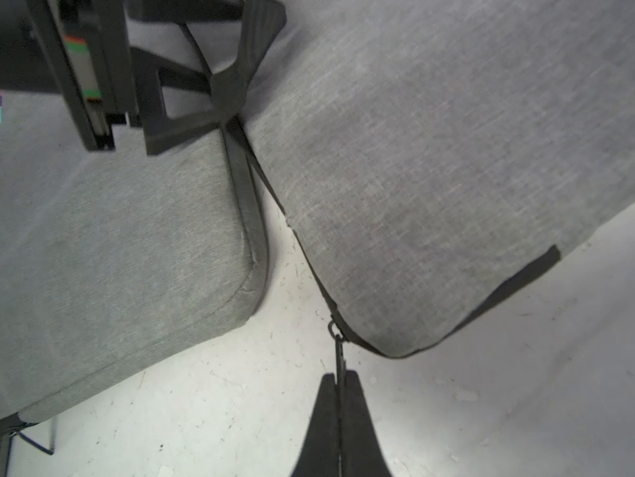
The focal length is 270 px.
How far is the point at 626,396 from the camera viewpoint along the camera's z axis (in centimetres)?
10.0

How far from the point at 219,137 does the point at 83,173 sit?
0.457 feet

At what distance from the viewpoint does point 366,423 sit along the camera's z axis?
0.070 metres

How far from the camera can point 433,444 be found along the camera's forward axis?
127 mm

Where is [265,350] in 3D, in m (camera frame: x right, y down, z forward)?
(-0.032, 0.067, 0.178)

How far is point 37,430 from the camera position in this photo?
0.877ft

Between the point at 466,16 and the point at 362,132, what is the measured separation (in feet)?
0.247

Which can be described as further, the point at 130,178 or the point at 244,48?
the point at 130,178

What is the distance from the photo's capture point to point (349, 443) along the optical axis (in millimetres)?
65

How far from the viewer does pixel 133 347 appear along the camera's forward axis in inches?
7.15

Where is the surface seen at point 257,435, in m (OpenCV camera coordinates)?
(-0.036, 0.111, 0.168)

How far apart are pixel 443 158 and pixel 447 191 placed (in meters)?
0.016

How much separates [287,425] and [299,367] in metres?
0.031

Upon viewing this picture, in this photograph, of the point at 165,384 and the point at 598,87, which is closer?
the point at 598,87

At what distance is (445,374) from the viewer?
0.131 m

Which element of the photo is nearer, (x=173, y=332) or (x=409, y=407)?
(x=409, y=407)

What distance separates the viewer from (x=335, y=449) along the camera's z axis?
0.212 ft

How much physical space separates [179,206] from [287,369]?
12.2 centimetres

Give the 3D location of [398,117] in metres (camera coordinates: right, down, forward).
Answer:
(0.043, -0.059, 0.138)

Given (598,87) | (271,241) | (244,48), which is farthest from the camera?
(271,241)

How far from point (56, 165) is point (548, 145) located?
372 millimetres

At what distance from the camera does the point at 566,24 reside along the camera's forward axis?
0.381 feet

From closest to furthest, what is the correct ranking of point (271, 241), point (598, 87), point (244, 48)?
point (598, 87)
point (244, 48)
point (271, 241)
